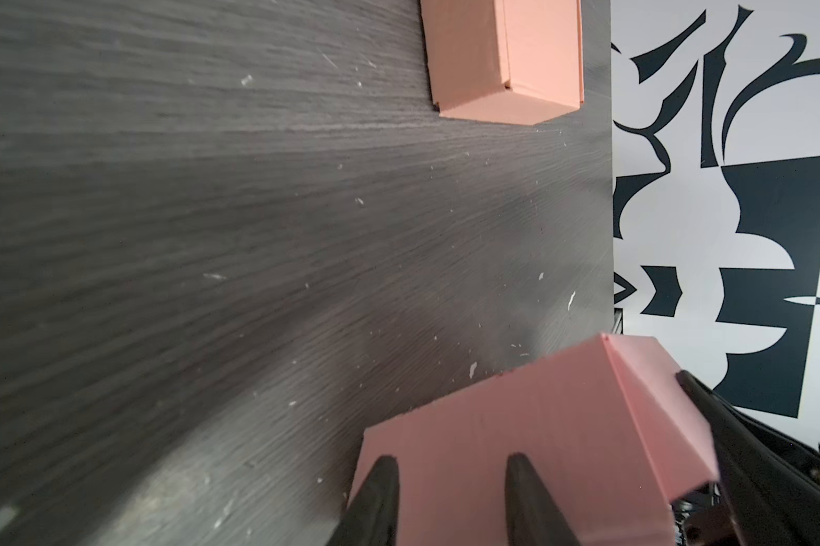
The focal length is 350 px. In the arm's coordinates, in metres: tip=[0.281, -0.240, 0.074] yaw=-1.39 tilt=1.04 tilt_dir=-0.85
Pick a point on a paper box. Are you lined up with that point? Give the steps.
Paper box: at (595, 410)
Where the gripper would land, going straight down: (304, 424)
Offset right in the picture ≈ 0.020 m
Offset up in the picture ≈ 0.018 m
Picture right, in the arm's axes = (cos(yaw), sin(yaw)) = (cos(-1.39), sin(-1.39)) = (0.180, -0.984)
Picture up, in the arm's axes = (-sin(yaw), cos(yaw)) = (0.984, 0.180)
Move = offset right · picture right + offset up · picture up = 0.020 · (0.180, -0.984) + 0.018 · (0.984, 0.180) = (0.021, -0.016) m
New position = tip + move = (0.281, -0.240) + (0.021, -0.016) = (0.302, -0.256) m
Distance to move = √(0.021² + (-0.016)²) = 0.026 m
Lined up (within 0.02 m)? 0.026 ≥ 0.02, so no
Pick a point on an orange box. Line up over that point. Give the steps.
Orange box: at (501, 27)
Where the gripper would land, going straight down: (304, 424)
Offset right in the picture ≈ 0.065 m
Offset up in the picture ≈ 0.153 m
Picture right, in the arm's axes = (cos(yaw), sin(yaw)) = (cos(-1.39), sin(-1.39)) = (0.180, -0.984)
Picture up, in the arm's axes = (-sin(yaw), cos(yaw)) = (0.984, 0.180)
Move = offset right · picture right + offset up · picture up = 0.065 · (0.180, -0.984) + 0.153 · (0.984, 0.180) = (0.162, -0.036) m
New position = tip + move = (0.281, -0.240) + (0.162, -0.036) = (0.443, -0.276) m
Distance to move = √(0.162² + (-0.036)²) = 0.166 m
Lined up already (within 0.02 m)? 0.166 ≥ 0.02, so no
